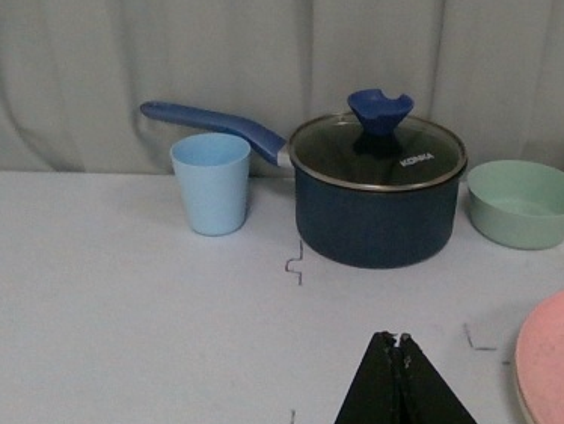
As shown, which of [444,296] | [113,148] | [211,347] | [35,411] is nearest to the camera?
[35,411]

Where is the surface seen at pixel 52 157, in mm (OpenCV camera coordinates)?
(-265, -63, 715)

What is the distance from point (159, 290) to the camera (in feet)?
1.771

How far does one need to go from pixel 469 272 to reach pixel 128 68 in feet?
1.302

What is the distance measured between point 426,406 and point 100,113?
0.634m

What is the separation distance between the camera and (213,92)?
0.636 m

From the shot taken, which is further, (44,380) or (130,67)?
(130,67)

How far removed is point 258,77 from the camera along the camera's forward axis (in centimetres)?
62.4

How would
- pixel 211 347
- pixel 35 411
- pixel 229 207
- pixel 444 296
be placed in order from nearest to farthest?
pixel 35 411
pixel 211 347
pixel 444 296
pixel 229 207

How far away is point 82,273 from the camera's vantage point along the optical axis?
0.562m

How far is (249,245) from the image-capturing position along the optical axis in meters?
0.594

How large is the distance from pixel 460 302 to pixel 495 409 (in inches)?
4.72

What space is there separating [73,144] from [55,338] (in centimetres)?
27.6

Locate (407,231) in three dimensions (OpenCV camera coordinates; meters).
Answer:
(0.113, 0.018, 0.531)

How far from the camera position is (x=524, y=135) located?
0.635 metres

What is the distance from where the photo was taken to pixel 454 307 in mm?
506

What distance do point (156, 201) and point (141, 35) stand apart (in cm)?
17.4

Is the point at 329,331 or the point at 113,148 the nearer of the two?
the point at 329,331

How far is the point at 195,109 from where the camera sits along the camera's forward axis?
637 millimetres

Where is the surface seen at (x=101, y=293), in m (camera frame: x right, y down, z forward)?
(-0.157, 0.071, 0.538)

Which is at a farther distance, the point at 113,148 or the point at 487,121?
the point at 113,148

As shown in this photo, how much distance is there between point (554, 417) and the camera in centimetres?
38.0

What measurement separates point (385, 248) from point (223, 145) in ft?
0.642
